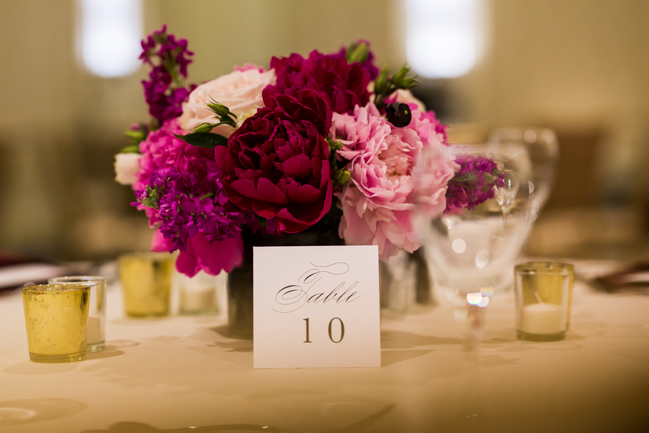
Looking at this photo, is the point at <419, 283> farther from the camera than the glass stemware at <480, 247>? True or false?
True

How far is the point at <295, 270> from where the picture was taken? In inches, please.
About 26.5in

The flower arrangement at <289, 156> — depth? In inches, please.
About 25.3in

what is distance of the white table number card at <317, 306> to the camera
In inches, please.
About 26.5in

Depth reading at the white candle in votive at <542, 319>? In inches, please.
About 28.2in

does the camera sit more than 20in from the mercury glass votive at <543, 300>
True or false?
True

